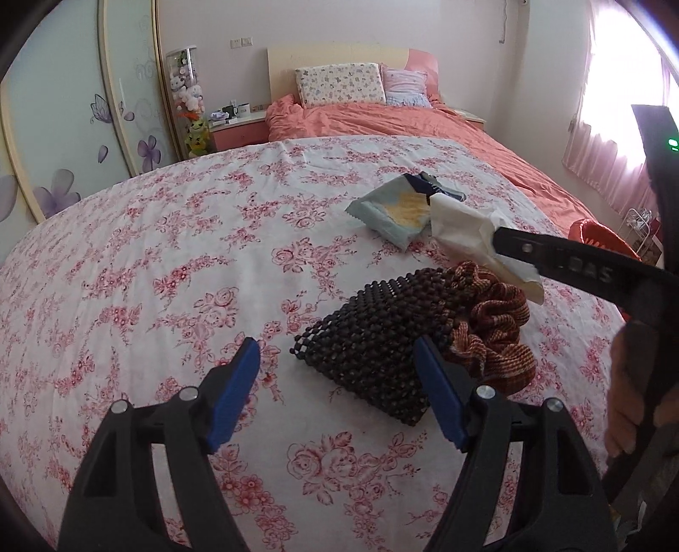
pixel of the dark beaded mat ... (374,340)
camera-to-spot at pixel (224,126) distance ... 151.3 cm.
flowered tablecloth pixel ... (178,263)
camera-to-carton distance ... Not in the image.
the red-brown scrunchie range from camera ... 13.0 cm.
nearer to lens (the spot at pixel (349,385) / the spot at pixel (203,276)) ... The spot at pixel (349,385).
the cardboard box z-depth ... Not visible.
